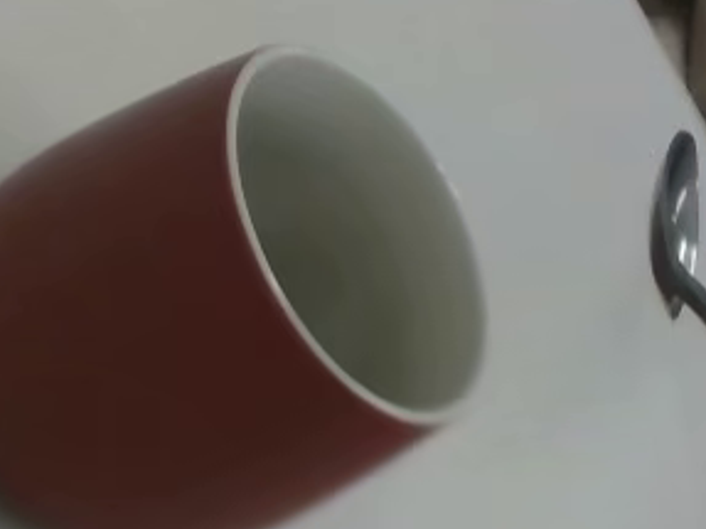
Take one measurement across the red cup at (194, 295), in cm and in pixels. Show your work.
Real size ≈ 8.6 cm
Endpoints: (101, 120), (307, 507)
Size in the image = √((307 − 101)² + (507 − 120)²) = 438 px
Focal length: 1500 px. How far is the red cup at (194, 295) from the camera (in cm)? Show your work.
Depth = focal length × real size / size in the image = 1500 × 8.6 / 438 = 29.5 cm
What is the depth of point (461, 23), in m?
0.587
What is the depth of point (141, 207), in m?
0.270
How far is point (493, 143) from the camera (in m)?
0.569
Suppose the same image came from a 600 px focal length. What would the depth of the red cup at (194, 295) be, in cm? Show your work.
Depth = focal length × real size / size in the image = 600 × 8.6 / 438 = 11.8 cm
